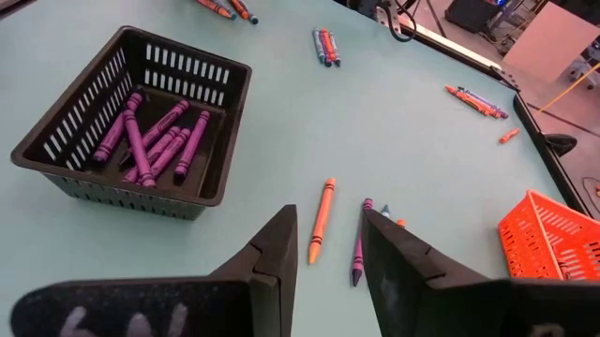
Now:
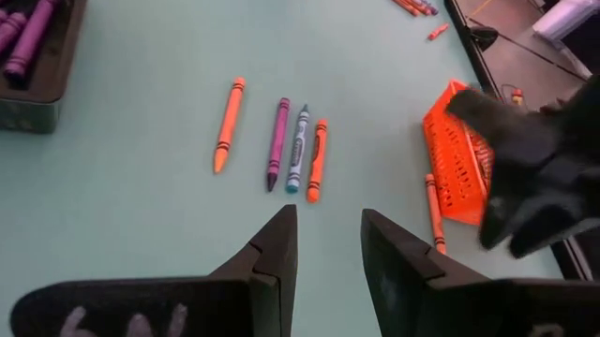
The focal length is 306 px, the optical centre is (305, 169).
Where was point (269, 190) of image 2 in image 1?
[354, 285]
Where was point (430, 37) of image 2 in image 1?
[502, 141]
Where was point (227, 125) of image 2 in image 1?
[320, 221]
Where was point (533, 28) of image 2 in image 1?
out of view
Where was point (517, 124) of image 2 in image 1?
out of view
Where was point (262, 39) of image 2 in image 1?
[350, 145]
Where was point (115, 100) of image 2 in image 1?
[238, 195]
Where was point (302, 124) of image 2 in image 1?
hidden
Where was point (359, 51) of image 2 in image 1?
[434, 155]
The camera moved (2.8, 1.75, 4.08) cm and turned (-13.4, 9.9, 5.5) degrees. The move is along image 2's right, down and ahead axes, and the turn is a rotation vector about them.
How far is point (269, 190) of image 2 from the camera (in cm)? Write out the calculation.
Match in image 1: (354, 285)
Lens distortion: small
Without the rotation = (354, 285) rotated by (13.4, -9.9, -5.5) degrees = (306, 205)
Disparity in x = 306 - 269 = 37 px
Pixels from centre = 306 - 305 = 1 px
Depth = (focal length × move right - pixels from centre × move ahead) / disparity = (306 × 2.8 - 1 × 4.08) / 37 = (856.8 - 4.08) / 37 = 852.72 / 37 = 23.0 cm
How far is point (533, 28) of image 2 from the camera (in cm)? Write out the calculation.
Match in image 1: out of view, so can't triangulate
Estimated depth ≈ 415.6 cm
